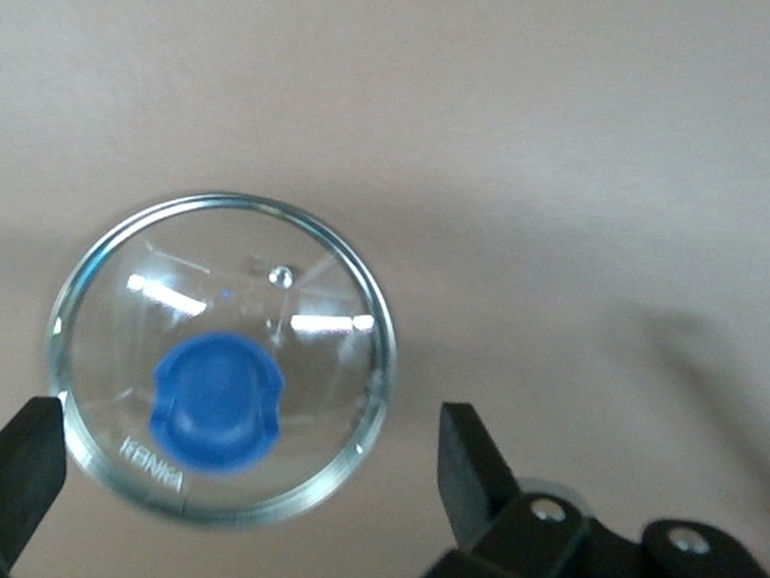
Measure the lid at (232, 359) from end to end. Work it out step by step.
Physical size ≈ 17.6 cm
Opposite edges: (50, 359), (394, 359)
Apparent size = 394 - 50 = 344 px
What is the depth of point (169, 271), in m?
0.320
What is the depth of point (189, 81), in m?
0.313
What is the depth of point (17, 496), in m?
0.125
